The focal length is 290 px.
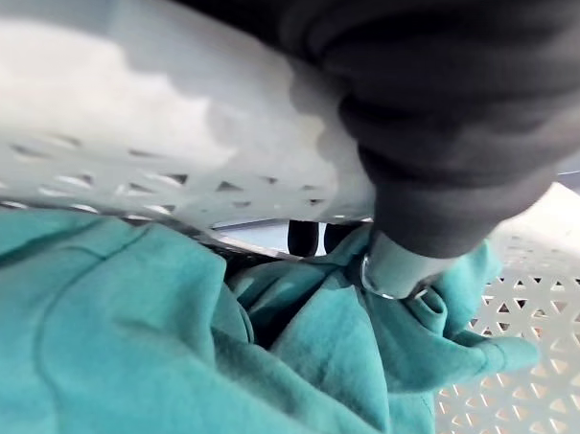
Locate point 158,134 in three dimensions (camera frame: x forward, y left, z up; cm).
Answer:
(6.2, 2.8, 1.7)

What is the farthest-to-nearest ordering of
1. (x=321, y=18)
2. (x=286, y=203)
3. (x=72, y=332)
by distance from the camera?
(x=286, y=203) > (x=72, y=332) > (x=321, y=18)

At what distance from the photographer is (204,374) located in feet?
0.244

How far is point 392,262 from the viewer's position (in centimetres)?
8.7

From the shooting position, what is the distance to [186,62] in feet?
0.181

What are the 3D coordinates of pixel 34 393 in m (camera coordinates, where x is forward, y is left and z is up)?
(0.063, 0.056, -0.038)

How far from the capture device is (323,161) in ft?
0.245

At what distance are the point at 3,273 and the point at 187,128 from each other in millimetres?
57

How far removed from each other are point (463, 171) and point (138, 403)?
0.087 metres

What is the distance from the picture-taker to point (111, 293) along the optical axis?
2.92 inches

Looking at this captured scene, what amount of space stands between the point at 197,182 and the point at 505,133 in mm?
68

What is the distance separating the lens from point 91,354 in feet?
0.222

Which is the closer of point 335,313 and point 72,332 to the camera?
point 72,332

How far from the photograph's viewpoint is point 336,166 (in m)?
0.077

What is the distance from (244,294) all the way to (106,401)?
5.1 cm

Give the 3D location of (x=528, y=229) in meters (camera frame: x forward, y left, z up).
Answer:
(0.109, -0.092, -0.005)

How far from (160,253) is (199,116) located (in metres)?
0.043

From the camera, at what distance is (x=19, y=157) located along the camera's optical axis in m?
0.063

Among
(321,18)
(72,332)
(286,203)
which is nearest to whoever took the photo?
(321,18)

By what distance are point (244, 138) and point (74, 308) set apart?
5.8cm

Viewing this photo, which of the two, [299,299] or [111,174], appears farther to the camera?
[299,299]

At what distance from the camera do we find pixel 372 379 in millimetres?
90

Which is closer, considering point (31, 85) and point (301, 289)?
point (31, 85)
